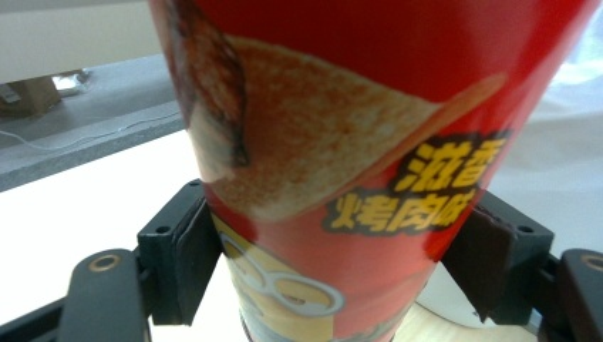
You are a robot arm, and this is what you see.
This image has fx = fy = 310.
**Depth-wise, how much farther is the point at [64, 126] than the crisp tube @ [342, 163], in millimeters? Reply in plain English.**
Roughly 1482 mm farther from the camera.

**Tell me if the point at [23, 128] is beyond 600 mm from the camera. True or false?**
true

**Which one's further back, the point at [23, 64] or the point at [110, 215]? Reply in plain English.**
The point at [23, 64].

**What distance separates the point at [138, 14] from the camera, in millimeters? Reply in plain English.**
About 1320 mm.

**Is the point at [111, 213] out past 100 mm from the camera? True or false?**
true

**In this picture, how far from the camera is the point at [448, 23], in millimeters? Reply in plain English.**
Somewhere near 33 mm.

